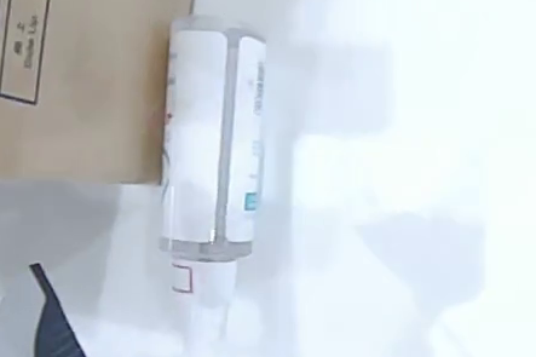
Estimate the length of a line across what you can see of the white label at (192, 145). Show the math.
Actual size ≈ 8.3 cm
Endpoints: (187, 240), (200, 31)
Apparent size = sqrt((200 - 187)^2 + (240 - 31)^2) = 209 px
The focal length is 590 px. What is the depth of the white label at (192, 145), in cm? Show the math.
Distance = focal length * actual size / apparent size = 590 * 8.3 / 209 = 23.4 cm
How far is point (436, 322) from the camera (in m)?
0.267
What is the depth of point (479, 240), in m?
0.262
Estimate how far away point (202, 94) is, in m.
0.231
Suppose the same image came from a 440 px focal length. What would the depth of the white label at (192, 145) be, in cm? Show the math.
Distance = focal length * actual size / apparent size = 440 * 8.3 / 209 = 17.5 cm
